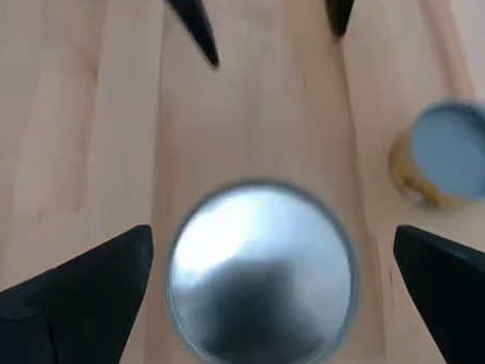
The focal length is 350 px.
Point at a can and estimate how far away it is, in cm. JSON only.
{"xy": [452, 160], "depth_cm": 20.5}
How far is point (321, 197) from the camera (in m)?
0.227
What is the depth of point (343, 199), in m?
0.227
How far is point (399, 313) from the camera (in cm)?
20.5
